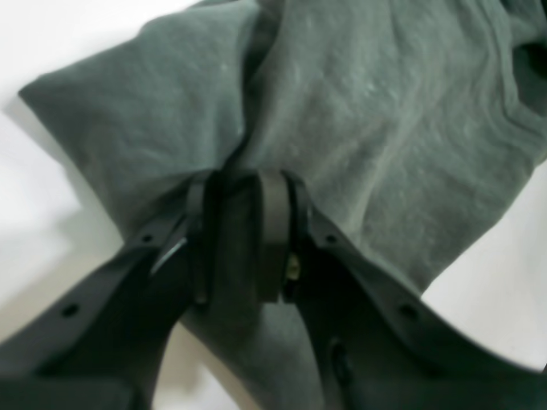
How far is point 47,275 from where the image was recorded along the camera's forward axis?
0.301 ft

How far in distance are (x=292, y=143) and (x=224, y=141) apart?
2.8 cm

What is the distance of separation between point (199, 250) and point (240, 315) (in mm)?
34

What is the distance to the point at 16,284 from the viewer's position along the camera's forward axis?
8.8 centimetres

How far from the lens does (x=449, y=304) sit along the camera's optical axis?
191 mm

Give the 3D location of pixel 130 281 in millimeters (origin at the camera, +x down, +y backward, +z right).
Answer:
(17, -65, -32)

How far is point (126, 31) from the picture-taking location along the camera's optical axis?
4.06 inches

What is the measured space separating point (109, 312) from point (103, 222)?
1.88 inches

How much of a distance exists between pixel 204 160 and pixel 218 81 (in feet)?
0.096

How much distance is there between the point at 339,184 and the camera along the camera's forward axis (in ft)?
0.435

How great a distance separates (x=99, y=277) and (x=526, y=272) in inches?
10.13

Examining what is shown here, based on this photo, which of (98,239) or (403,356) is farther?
(98,239)

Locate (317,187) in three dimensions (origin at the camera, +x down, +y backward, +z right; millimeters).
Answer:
(-7, -128, 17)

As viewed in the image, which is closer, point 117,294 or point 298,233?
point 117,294

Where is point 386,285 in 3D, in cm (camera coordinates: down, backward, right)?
(1.7, -6.9, 2.4)

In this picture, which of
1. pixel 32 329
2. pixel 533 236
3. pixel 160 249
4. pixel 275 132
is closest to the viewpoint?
pixel 32 329

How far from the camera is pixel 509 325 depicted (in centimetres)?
21.3

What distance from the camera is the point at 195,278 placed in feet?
0.287

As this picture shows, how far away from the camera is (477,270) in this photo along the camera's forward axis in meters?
0.200

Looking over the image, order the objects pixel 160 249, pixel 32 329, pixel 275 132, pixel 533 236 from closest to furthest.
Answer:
pixel 32 329, pixel 160 249, pixel 275 132, pixel 533 236

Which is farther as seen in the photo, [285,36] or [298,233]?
[285,36]

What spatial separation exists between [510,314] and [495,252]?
4.4 centimetres

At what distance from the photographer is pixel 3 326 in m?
0.086
